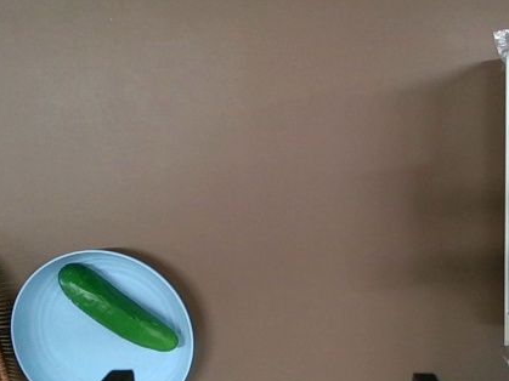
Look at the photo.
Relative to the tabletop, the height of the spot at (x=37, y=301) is 0.7 in.
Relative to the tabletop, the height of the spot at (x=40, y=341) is 0.6 in.
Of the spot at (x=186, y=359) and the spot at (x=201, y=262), the spot at (x=186, y=359) is higher.
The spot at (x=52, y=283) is 0.7 in above the tabletop.
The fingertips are 16.3 in off the tabletop.
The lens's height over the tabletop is 21.9 in.
